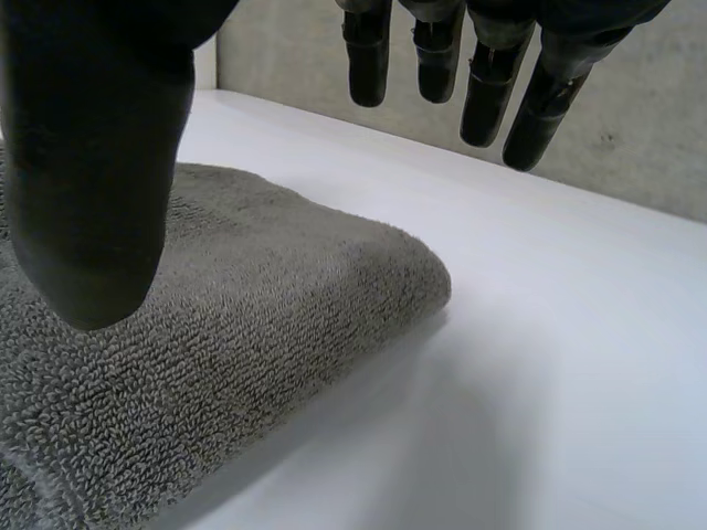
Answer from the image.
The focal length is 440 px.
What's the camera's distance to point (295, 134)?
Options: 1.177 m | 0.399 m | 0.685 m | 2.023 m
0.685 m

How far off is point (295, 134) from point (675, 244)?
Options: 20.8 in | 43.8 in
20.8 in

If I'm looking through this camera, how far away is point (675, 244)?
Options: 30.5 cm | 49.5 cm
49.5 cm

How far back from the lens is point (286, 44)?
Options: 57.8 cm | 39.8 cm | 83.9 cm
83.9 cm

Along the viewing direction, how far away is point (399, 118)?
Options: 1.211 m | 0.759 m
0.759 m

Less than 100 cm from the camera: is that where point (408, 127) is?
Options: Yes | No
Yes

